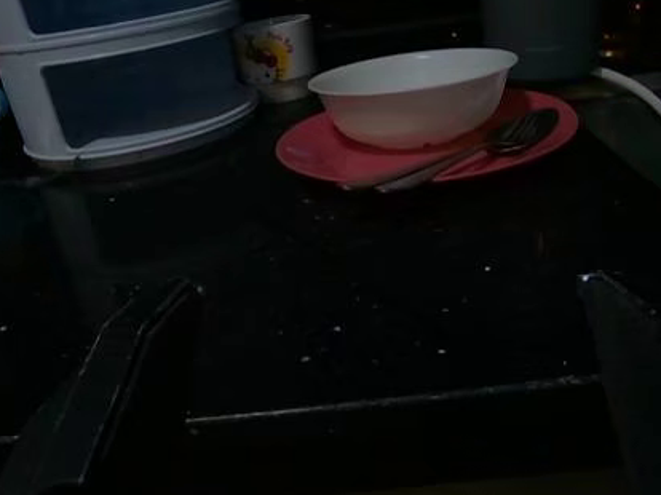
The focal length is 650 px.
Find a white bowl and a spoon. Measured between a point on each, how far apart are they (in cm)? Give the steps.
White bowl: at (422, 98), depth ~ 43.0 cm
Spoon: at (514, 134), depth ~ 45.2 cm
Offset across the image ~ 7.0 cm
Depth offset = 45.2 - 43.0 = 2.2 cm
Distance = sqrt(offset across the image**2 + depth offset**2) = sqrt(7.0**2 + 2.2**2) = 7.3 cm
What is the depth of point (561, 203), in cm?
36.5
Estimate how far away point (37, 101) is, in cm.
55.1
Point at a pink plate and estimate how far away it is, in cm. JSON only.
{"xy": [312, 149], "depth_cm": 49.4}
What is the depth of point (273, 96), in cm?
69.3
